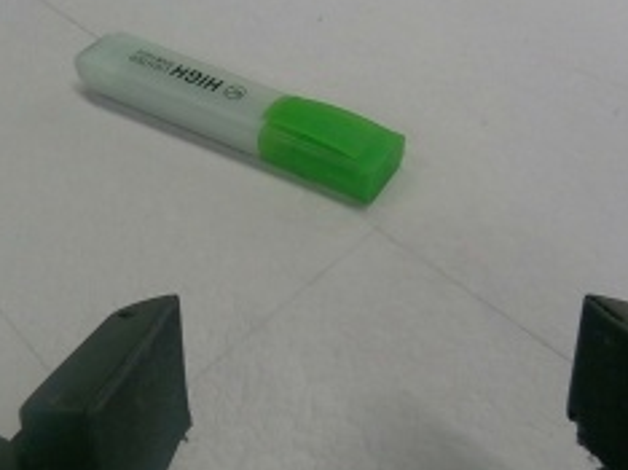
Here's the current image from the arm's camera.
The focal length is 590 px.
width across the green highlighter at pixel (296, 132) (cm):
2
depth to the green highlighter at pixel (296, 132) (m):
0.18
